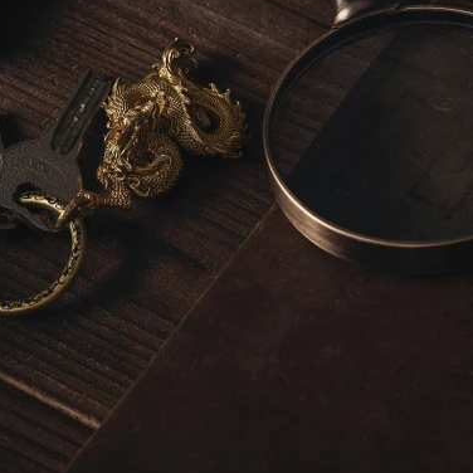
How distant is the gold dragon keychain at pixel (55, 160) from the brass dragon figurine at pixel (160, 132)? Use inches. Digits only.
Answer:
1.2
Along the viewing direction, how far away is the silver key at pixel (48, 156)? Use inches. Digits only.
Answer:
23.6
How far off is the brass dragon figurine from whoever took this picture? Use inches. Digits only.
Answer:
23.6
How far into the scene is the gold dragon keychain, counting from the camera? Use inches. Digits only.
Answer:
23.6
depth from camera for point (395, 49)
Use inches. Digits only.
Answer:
22.7
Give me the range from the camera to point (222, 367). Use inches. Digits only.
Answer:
21.9
